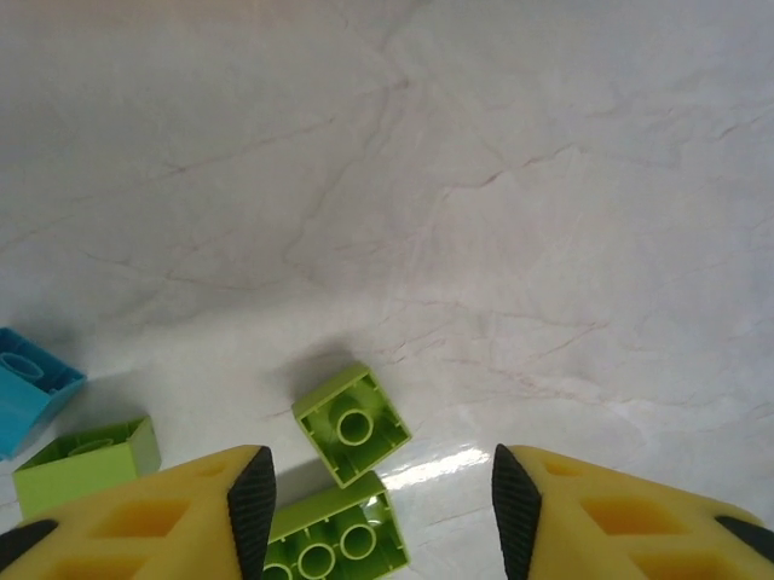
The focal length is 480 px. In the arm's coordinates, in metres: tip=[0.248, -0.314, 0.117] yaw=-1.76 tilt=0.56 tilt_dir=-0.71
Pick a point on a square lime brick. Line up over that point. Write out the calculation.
Square lime brick: at (352, 423)
Spot straight below the gripper: (315, 395)
Gap right in the image ≈ 0.015 m
Gap up in the image ≈ -0.012 m
Image right, in the arm's axes = (cos(yaw), sin(yaw)) = (cos(-1.76), sin(-1.76)) = (-0.188, -0.982)
Image up, in the arm's axes = (-sin(yaw), cos(yaw)) = (0.982, -0.188)
Move = gap right · image right + gap up · image up = 0.015 · (-0.188, -0.982) + (-0.012) · (0.982, -0.188) = (-0.015, -0.012) m
New position = tip + move = (0.248, -0.314) + (-0.015, -0.012) = (0.233, -0.326) m
Distance to move = √((-0.015)² + (-0.012)²) = 0.019 m
Lined up already (within 0.02 m)? 0.019 < 0.02, so yes
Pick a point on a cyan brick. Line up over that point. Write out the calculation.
Cyan brick: at (30, 384)
Spot straight below the gripper: (315, 395)
Gap right in the image ≈ -0.084 m
Gap up in the image ≈ 0.010 m
Image right, in the arm's axes = (cos(yaw), sin(yaw)) = (cos(-1.76), sin(-1.76)) = (-0.188, -0.982)
Image up, in the arm's axes = (-sin(yaw), cos(yaw)) = (0.982, -0.188)
Move = gap right · image right + gap up · image up = -0.084 · (-0.188, -0.982) + 0.010 · (0.982, -0.188) = (0.026, 0.081) m
New position = tip + move = (0.248, -0.314) + (0.026, 0.081) = (0.274, -0.233) m
Distance to move = √(0.026² + 0.081²) = 0.085 m
Lined up already (within 0.02 m)? 0.085 ≥ 0.02, so no
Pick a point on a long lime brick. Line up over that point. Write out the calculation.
Long lime brick: at (336, 541)
Spot straight below the gripper: (315, 395)
Gap right in the image ≈ 0.007 m
Gap up in the image ≈ -0.054 m
Image right, in the arm's axes = (cos(yaw), sin(yaw)) = (cos(-1.76), sin(-1.76)) = (-0.188, -0.982)
Image up, in the arm's axes = (-sin(yaw), cos(yaw)) = (0.982, -0.188)
Move = gap right · image right + gap up · image up = 0.007 · (-0.188, -0.982) + (-0.054) · (0.982, -0.188) = (-0.054, 0.003) m
New position = tip + move = (0.248, -0.314) + (-0.054, 0.003) = (0.194, -0.311) m
Distance to move = √((-0.054)² + 0.003²) = 0.054 m
Lined up already (within 0.02 m)? 0.054 ≥ 0.02, so no
